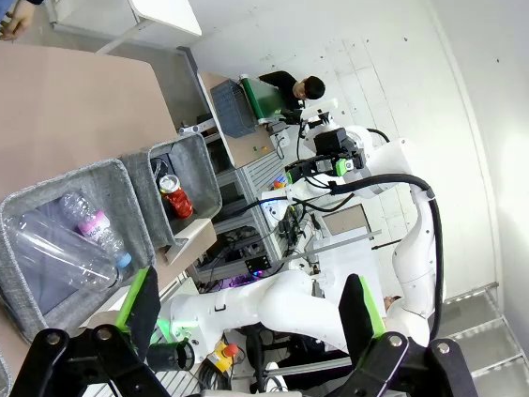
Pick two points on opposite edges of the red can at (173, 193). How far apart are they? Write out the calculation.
True size ≈ 11.9 cm
Edges: (164, 176), (186, 217)
Size in the image = √((186 - 164)² + (217 - 176)²) = 47 px
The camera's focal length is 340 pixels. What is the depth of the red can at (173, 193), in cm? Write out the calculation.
Depth = focal length · true size / size in the image = 340 · 11.9 / 47 = 86.1 cm
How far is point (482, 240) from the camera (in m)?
2.766
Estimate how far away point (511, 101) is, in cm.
171.5
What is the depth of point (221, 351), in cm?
98.7
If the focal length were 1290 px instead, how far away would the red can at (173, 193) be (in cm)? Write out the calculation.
Depth = focal length · true size / size in the image = 1290 · 11.9 / 47 = 326.6 cm
